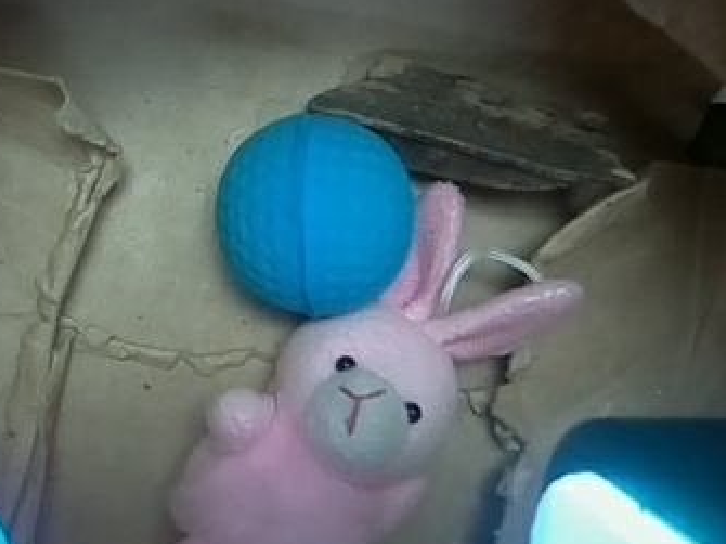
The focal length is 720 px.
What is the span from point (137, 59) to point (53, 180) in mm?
33

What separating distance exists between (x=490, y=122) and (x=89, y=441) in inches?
4.42

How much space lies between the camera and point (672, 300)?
0.188 metres

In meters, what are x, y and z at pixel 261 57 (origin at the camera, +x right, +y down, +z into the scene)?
(-0.023, -0.049, 0.161)

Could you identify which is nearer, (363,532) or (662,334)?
(363,532)

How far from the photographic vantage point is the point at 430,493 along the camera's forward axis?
0.173m

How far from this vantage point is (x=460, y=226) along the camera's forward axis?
0.159m

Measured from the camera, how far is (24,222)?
14.3cm

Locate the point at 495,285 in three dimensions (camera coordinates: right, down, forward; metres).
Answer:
(0.031, 0.003, 0.172)

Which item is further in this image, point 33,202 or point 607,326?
point 607,326

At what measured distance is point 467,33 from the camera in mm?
169

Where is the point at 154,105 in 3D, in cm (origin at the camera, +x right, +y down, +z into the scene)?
(-4.6, -3.7, 15.4)

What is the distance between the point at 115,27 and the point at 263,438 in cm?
9.4

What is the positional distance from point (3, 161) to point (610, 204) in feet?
0.428

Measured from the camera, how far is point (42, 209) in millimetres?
144

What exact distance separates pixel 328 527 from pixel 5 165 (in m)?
0.099

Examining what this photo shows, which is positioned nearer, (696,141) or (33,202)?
(33,202)

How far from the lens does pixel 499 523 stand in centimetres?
17.7

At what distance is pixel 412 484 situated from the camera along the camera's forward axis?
150 millimetres

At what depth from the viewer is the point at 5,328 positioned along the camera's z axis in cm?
14.2

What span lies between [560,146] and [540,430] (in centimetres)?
6.7
